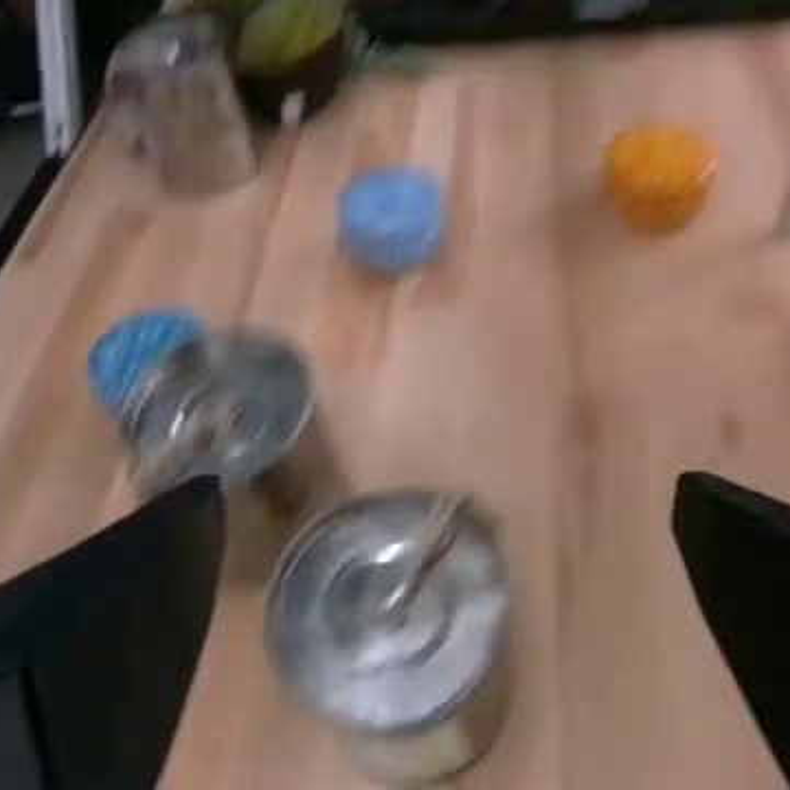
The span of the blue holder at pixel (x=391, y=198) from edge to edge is 0.06 metres.
